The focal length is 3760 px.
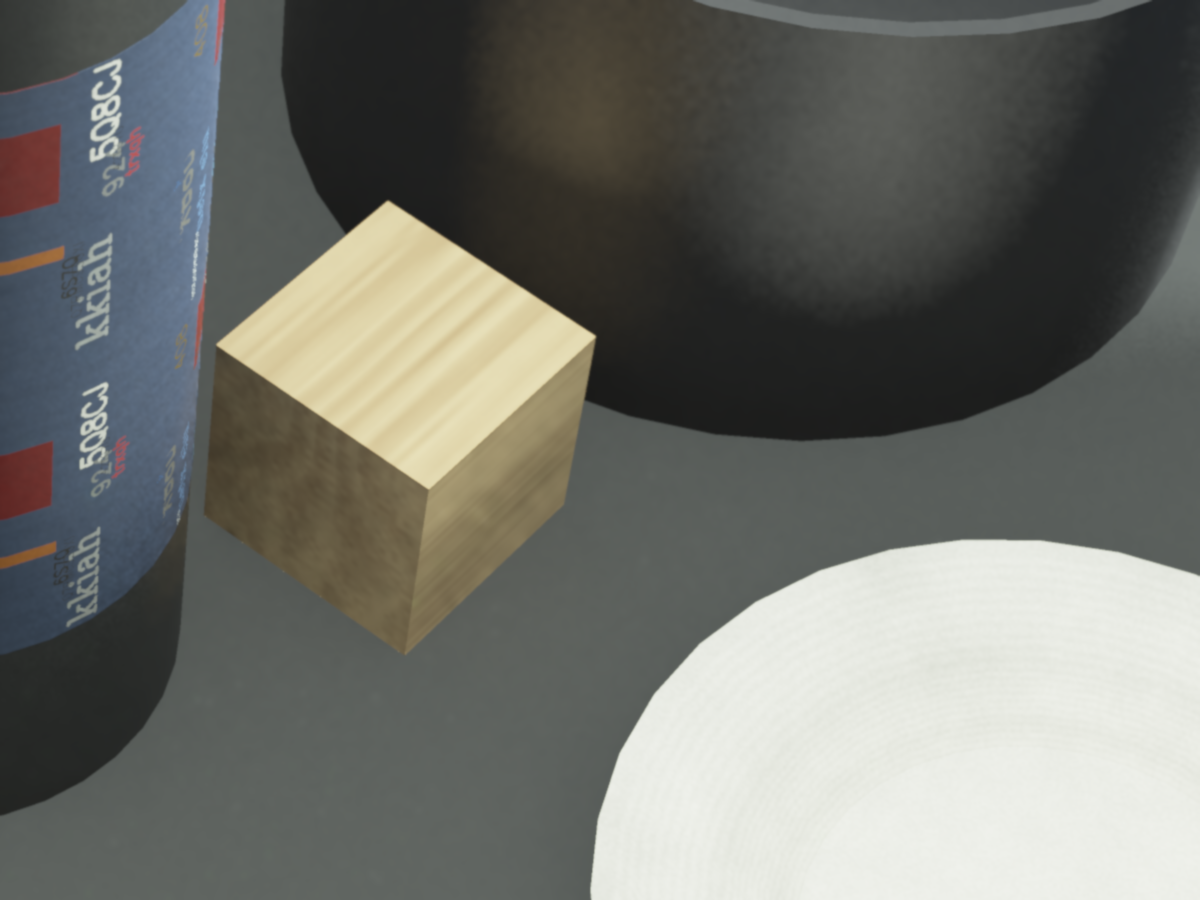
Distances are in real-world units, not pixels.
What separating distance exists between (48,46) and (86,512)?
91 millimetres

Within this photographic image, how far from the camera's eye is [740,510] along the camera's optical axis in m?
0.609

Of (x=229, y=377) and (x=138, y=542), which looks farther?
(x=229, y=377)

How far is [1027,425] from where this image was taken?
629mm

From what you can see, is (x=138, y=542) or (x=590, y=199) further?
(x=590, y=199)

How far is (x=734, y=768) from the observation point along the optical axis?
22.12 inches

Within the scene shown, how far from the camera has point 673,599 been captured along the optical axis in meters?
0.596

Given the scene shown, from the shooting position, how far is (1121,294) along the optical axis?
0.631 m

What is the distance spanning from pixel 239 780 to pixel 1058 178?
15.6cm

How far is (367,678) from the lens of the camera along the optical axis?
57.8cm

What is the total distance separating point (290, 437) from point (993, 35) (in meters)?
0.120

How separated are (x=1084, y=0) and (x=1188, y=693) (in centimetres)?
16.3

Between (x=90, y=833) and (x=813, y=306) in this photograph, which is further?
(x=813, y=306)

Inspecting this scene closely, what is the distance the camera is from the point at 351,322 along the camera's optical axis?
22.44 inches

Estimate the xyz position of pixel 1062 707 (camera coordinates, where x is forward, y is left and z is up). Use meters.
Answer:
(0.583, -0.072, -0.040)

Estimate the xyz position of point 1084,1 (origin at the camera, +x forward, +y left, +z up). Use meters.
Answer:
(0.692, -0.089, 0.082)

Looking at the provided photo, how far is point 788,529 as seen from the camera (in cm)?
60.8
